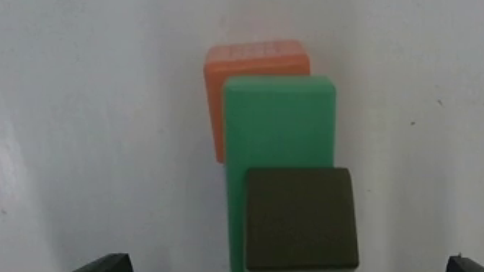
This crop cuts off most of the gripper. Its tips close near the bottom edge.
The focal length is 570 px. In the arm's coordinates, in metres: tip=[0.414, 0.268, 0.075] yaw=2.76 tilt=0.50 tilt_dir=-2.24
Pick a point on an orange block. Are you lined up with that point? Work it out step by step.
Orange block: pixel (284, 56)
Spot straight below the gripper: (285, 268)
Error right in the picture ≈ 0.004 m
Error up in the picture ≈ 0.050 m
Picture right, in the arm's axes = (cos(yaw), sin(yaw)) = (cos(2.76), sin(2.76)) = (-0.928, 0.372)
Picture up, in the arm's axes = (-sin(yaw), cos(yaw)) = (-0.372, -0.928)
Move = error right × picture right + error up × picture up = 0.004 × (-0.928, 0.372) + 0.050 × (-0.372, -0.928) = (-0.022, -0.045) m
New position = tip + move = (0.414, 0.268) + (-0.022, -0.045) = (0.392, 0.223) m
Length of the move = √((-0.022)² + (-0.045)²) = 0.050 m
Lined up (within 0.02 m)? 0.050 ≥ 0.02, so no
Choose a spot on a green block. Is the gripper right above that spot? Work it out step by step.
Green block: pixel (281, 117)
Spot straight below the gripper: (285, 268)
Error right in the picture ≈ 0.000 m
Error up in the picture ≈ 0.037 m
Picture right, in the arm's axes = (cos(yaw), sin(yaw)) = (cos(2.76), sin(2.76)) = (-0.928, 0.372)
Picture up, in the arm's axes = (-sin(yaw), cos(yaw)) = (-0.372, -0.928)
Move = error right × picture right + error up × picture up = 0.000 × (-0.928, 0.372) + 0.037 × (-0.372, -0.928) = (-0.014, -0.034) m
New position = tip + move = (0.414, 0.268) + (-0.014, -0.034) = (0.400, 0.234) m
Length of the move = √((-0.014)² + (-0.034)²) = 0.037 m
Lined up (within 0.02 m)? 0.037 ≥ 0.02, so no
